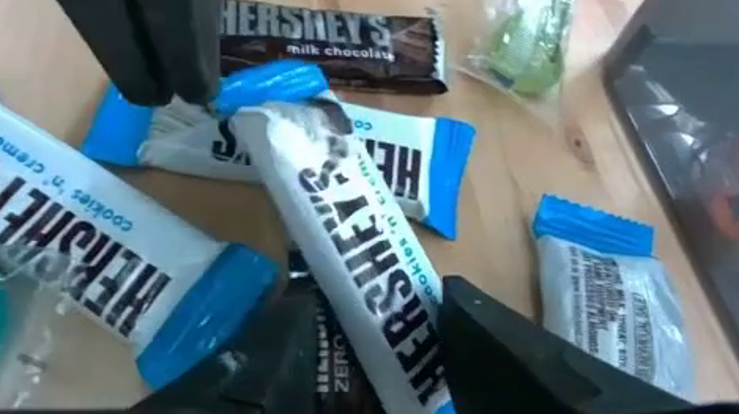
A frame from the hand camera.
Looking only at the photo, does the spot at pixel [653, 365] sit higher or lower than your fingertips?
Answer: Lower
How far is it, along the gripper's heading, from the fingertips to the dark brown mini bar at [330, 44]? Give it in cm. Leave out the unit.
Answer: 5.5
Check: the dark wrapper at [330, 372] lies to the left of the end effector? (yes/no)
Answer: Yes
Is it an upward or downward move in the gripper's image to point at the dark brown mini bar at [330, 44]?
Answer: up
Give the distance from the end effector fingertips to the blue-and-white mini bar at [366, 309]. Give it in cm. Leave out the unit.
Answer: 1.2
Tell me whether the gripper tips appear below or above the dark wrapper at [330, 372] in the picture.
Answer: Above
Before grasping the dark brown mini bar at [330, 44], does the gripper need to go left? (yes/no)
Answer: Yes
